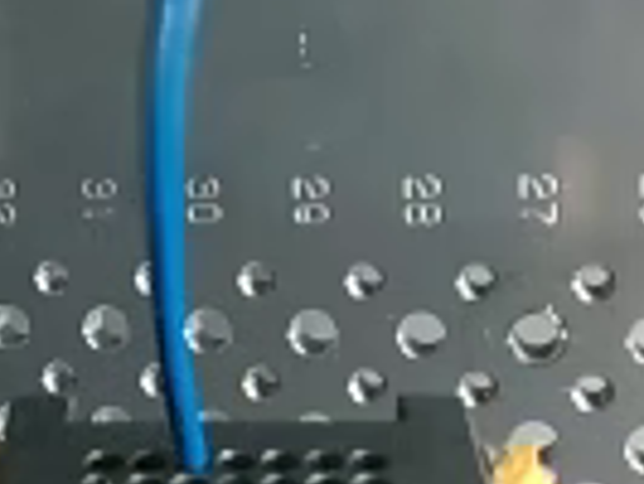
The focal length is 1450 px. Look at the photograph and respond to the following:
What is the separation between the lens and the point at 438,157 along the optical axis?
258mm

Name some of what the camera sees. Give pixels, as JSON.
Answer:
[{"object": "blue cable", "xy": [181, 36]}]

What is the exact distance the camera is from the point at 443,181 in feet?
0.85

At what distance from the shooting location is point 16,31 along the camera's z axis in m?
0.27

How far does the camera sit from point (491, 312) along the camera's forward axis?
0.26 m

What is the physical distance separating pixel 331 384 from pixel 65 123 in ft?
0.23

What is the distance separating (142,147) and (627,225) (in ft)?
0.28

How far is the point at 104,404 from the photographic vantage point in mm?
277

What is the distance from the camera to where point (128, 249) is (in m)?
0.27

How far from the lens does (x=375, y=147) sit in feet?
0.85

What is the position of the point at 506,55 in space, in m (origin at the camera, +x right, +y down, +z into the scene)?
(0.031, -0.032, 0.253)

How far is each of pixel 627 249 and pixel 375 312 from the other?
0.04m

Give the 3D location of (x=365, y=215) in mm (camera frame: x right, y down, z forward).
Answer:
(8, -5, 262)

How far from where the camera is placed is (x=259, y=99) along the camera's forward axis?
0.856 feet
